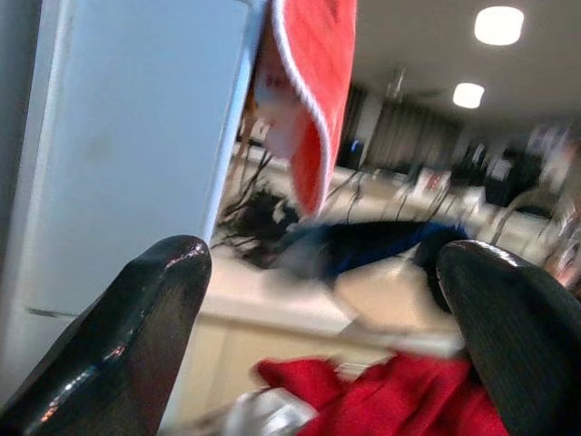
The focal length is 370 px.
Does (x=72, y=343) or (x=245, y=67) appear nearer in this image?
(x=72, y=343)

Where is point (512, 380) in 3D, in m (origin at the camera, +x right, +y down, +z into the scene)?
(0.044, 0.033, 0.073)

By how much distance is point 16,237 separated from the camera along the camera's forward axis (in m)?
0.274

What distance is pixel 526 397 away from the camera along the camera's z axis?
0.070m

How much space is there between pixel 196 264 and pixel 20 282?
27.5 centimetres

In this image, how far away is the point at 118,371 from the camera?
0.057m

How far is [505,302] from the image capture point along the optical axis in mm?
75

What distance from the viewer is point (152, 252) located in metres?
0.080

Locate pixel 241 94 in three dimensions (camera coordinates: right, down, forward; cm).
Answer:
(-4.7, -10.9, 32.5)

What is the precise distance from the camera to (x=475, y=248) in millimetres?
91

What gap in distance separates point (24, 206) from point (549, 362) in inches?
12.72

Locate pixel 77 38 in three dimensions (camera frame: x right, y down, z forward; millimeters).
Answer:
(-163, -135, 274)

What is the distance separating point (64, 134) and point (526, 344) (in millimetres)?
314

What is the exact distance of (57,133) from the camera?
0.898ft

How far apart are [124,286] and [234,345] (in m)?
0.543

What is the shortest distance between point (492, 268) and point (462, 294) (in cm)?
1.4

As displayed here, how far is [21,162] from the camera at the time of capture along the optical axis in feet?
0.868

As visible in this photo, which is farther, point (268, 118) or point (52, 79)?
point (268, 118)

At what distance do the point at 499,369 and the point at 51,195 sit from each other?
0.310 metres

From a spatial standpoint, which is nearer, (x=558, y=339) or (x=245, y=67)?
(x=558, y=339)

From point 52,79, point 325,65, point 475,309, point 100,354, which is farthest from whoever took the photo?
point 325,65

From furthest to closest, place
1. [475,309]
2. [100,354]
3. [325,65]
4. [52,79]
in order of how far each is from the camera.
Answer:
[325,65] → [52,79] → [475,309] → [100,354]

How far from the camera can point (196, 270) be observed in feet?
0.297
